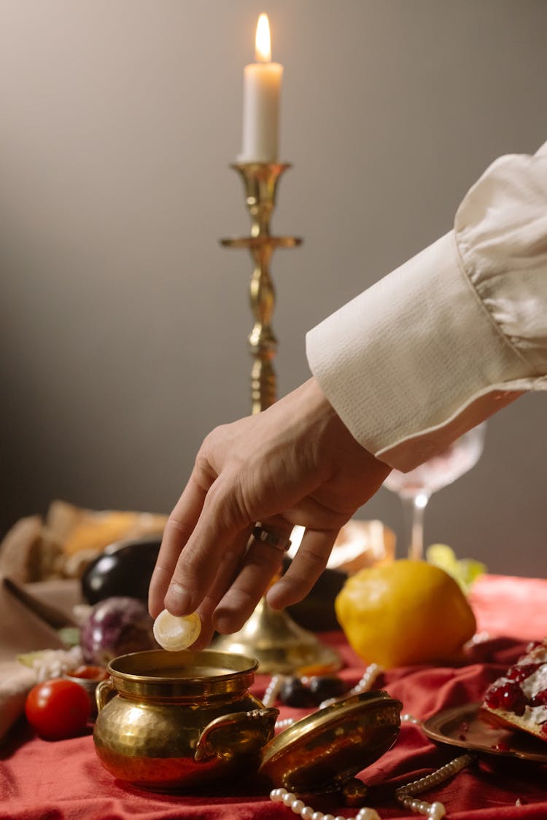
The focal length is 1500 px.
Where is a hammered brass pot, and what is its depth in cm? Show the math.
Pixel: (180, 719)
Edge pixels: (95, 724), (277, 713)
Span in the image = sqrt((277 - 95)^2 + (724 - 713)^2) = 182 px
Physical span ≈ 8.5 cm
Depth = focal length * physical span / span in the image = 1500 * 8.5 / 182 = 70.1 cm
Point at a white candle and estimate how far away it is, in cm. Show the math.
Pixel: (261, 100)
Edge pixels: (257, 162), (264, 14)
Span in the image = sqrt((264 - 257)^2 + (162 - 14)^2) = 148 px
Physical span ≈ 9.7 cm
Depth = focal length * physical span / span in the image = 1500 * 9.7 / 148 = 98.3 cm
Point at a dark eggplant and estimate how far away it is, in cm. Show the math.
Pixel: (141, 563)
Edge pixels: (90, 565), (333, 603)
Span in the image = sqrt((333 - 90)^2 + (603 - 565)^2) = 246 px
Physical span ≈ 17.4 cm
Depth = focal length * physical span / span in the image = 1500 * 17.4 / 246 = 106.1 cm
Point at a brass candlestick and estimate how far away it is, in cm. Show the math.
Pixel: (263, 347)
Edge pixels: (255, 162), (279, 670)
Span in the image = sqrt((279 - 255)^2 + (670 - 162)^2) = 509 px
Physical span ≈ 33.8 cm
Depth = focal length * physical span / span in the image = 1500 * 33.8 / 509 = 99.6 cm
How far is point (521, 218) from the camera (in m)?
0.675
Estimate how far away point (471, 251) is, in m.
0.682
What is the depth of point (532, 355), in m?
0.679
